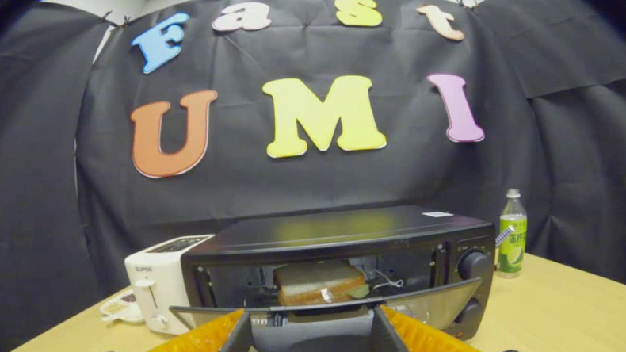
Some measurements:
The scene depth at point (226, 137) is 73.0 centimeters.
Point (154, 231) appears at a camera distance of 65.4 centimeters.
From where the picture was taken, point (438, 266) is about 22.4 centimeters away.
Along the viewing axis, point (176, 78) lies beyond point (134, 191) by 10.4 centimeters.
